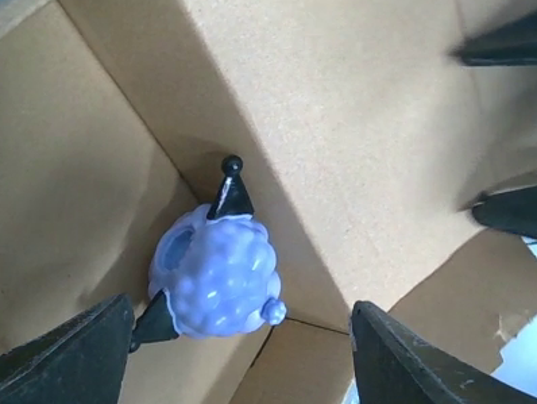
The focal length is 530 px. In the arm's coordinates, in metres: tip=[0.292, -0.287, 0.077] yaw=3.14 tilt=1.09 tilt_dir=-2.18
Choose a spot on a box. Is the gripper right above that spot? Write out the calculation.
Box: at (11, 180)
Where the gripper would land: (156, 295)
Error right in the picture ≈ -0.037 m
Error up in the picture ≈ 0.037 m
Picture right, in the arm's axes = (cos(yaw), sin(yaw)) = (cos(3.14), sin(3.14)) = (-1.000, 0.002)
Picture up, in the arm's axes = (-sin(yaw), cos(yaw)) = (-0.002, -1.000)
Move = error right × picture right + error up × picture up = -0.037 × (-1.000, 0.002) + 0.037 × (-0.002, -1.000) = (0.037, -0.037) m
New position = tip + move = (0.292, -0.287) + (0.037, -0.037) = (0.329, -0.324) m
Length of the move = √(0.037² + (-0.037)²) = 0.052 m
Lined up (within 0.02 m)? 0.052 ≥ 0.02, so no
